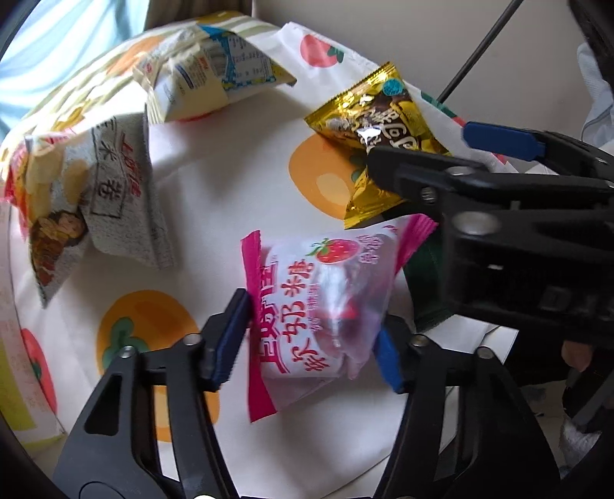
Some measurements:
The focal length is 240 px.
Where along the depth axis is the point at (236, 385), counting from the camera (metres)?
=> 0.107m
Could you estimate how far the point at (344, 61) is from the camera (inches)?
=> 7.6in
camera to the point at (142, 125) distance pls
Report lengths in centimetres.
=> 11.7cm
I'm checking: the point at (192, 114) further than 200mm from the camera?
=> no
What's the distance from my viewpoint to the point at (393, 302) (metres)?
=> 0.135m
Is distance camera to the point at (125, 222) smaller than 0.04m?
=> no
